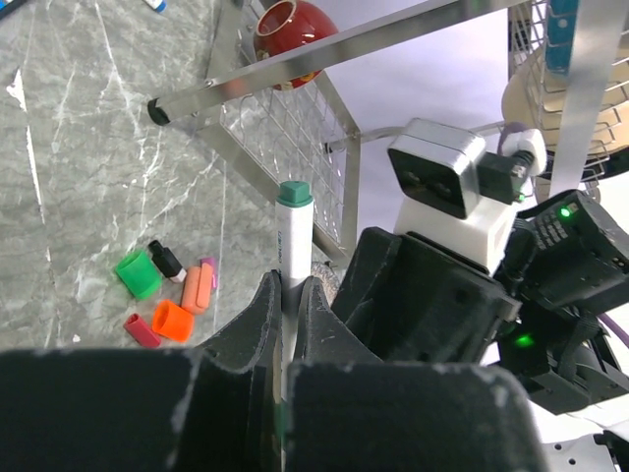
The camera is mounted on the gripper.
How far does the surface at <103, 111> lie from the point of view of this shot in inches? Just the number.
11.7

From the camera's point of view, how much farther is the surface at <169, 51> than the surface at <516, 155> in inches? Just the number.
8.4

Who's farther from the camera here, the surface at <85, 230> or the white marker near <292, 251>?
surface at <85, 230>

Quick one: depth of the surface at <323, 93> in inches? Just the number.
26.7

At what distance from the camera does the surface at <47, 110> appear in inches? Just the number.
10.0

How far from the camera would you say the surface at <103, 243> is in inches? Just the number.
10.9

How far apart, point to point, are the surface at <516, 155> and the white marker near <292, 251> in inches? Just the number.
4.4

